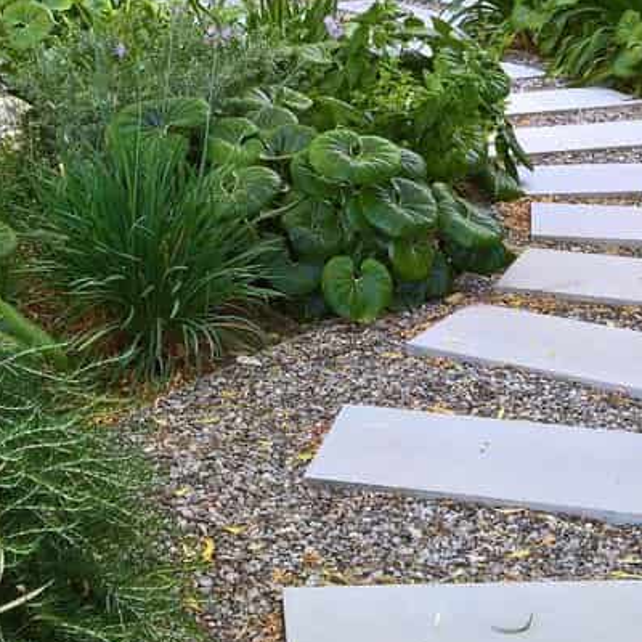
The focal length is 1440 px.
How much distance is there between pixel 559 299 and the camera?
12.4 feet

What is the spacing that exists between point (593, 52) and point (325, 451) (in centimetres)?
402

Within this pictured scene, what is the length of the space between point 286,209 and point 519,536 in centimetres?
139

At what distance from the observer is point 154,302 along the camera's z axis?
3.42 m

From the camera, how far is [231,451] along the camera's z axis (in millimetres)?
2947

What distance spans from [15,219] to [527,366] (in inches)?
54.1

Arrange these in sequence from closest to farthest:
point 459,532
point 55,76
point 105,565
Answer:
point 105,565, point 459,532, point 55,76

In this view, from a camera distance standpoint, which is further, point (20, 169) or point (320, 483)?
point (20, 169)

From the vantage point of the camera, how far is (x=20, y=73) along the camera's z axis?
4.36 metres

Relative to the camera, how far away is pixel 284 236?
3.73 m

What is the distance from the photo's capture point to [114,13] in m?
5.17

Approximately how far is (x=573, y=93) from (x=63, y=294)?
129 inches

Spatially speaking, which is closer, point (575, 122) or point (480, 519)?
point (480, 519)

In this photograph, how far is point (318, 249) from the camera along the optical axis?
12.0ft

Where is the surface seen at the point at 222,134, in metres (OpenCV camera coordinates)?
(-0.26, -0.50, 3.85)

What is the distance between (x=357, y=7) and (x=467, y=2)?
0.78 metres

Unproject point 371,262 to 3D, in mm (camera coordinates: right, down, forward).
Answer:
(128, -148, 3638)

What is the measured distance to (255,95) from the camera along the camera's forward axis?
4.07 m

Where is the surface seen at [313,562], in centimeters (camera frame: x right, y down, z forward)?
(-1, 41, 249)

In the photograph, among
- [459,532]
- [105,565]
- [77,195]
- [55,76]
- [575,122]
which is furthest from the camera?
[575,122]

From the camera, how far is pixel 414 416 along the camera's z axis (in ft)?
9.95

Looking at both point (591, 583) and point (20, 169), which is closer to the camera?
point (591, 583)

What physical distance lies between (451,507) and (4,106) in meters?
2.39
